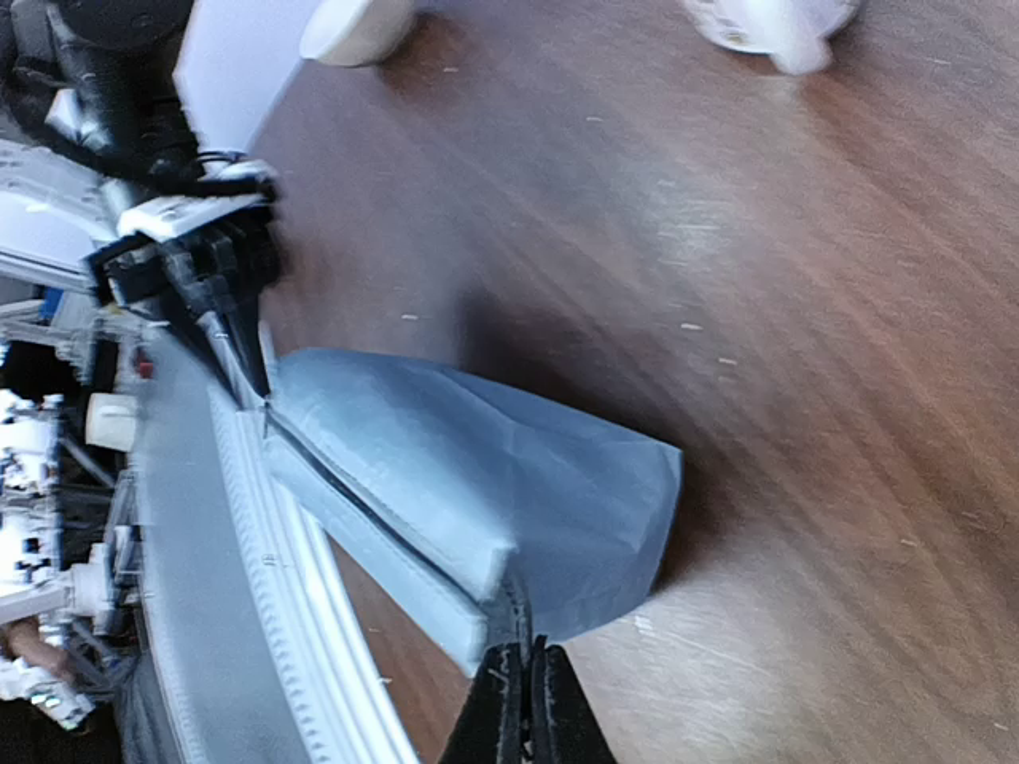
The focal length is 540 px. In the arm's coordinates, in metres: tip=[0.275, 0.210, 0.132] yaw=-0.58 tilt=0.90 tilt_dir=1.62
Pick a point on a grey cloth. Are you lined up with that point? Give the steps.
Grey cloth: pixel (454, 481)
Going straight down, the gripper lands at: (719, 588)
Error right in the image ≈ -0.048 m
Error up in the image ≈ 0.041 m
Image right, in the arm's axes = (cos(yaw), sin(yaw)) = (cos(-0.58), sin(-0.58)) = (0.836, -0.548)
Image up, in the arm's axes = (-sin(yaw), cos(yaw)) = (0.548, 0.836)
Move = error right × image right + error up × image up = -0.048 × (0.836, -0.548) + 0.041 × (0.548, 0.836) = (-0.018, 0.061) m
Target = tip + move = (0.275, 0.210) + (-0.018, 0.061) = (0.257, 0.271) m
Distance to move = √((-0.018)² + 0.061²) = 0.064 m
Lined up (within 0.02 m)? 0.064 ≥ 0.02, so no
